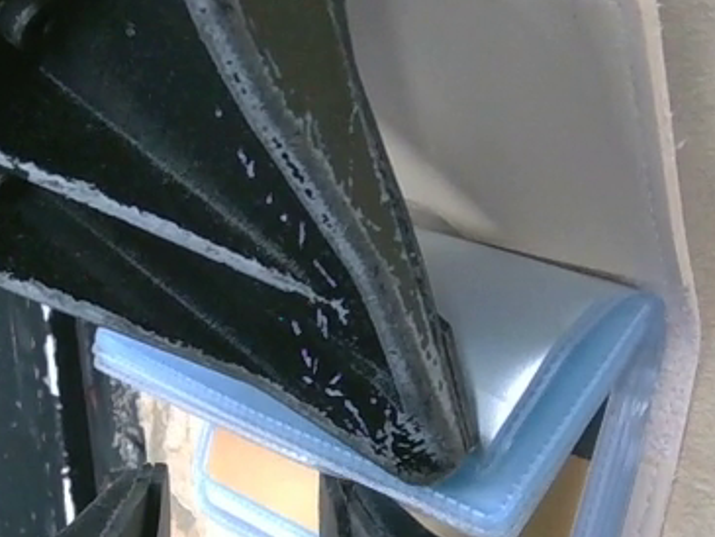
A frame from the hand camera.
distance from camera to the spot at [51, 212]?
11.4 cm.
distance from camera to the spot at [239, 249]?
10.5 cm.
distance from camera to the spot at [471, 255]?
14.5 cm.
